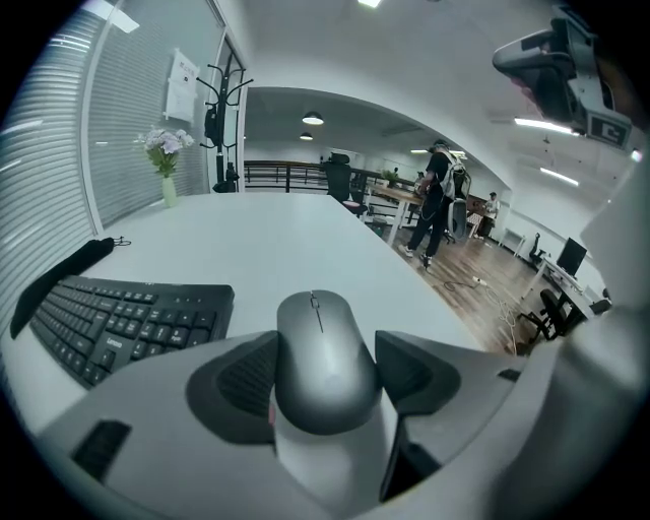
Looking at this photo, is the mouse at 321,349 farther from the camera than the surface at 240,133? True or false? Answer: False.
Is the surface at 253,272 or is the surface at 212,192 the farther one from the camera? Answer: The surface at 212,192.
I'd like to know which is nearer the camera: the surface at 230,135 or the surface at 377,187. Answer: The surface at 230,135.
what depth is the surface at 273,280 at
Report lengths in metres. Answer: Roughly 0.21 meters.
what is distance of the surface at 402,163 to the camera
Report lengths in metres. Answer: Roughly 4.84 meters.
